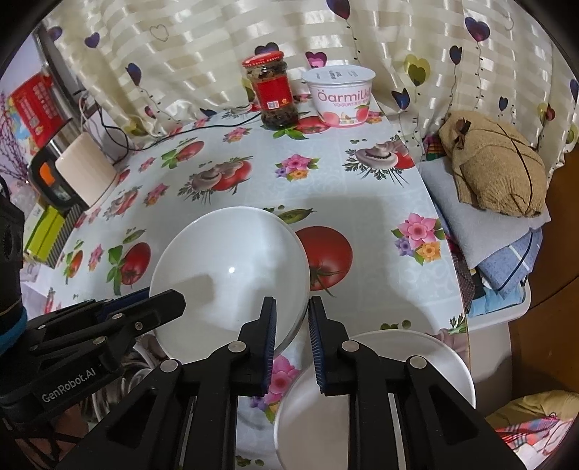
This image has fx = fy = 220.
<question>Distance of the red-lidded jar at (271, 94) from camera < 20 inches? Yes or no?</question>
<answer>Yes</answer>
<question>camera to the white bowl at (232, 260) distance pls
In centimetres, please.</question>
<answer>Around 16.9 centimetres</answer>
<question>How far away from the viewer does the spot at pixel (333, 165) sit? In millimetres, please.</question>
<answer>Around 262 millimetres</answer>
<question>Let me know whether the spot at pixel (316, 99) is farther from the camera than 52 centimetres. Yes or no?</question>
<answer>No</answer>
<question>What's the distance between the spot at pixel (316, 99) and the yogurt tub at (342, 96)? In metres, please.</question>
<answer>Around 0.046 metres</answer>
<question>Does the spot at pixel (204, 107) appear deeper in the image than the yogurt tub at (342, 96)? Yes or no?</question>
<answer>Yes</answer>
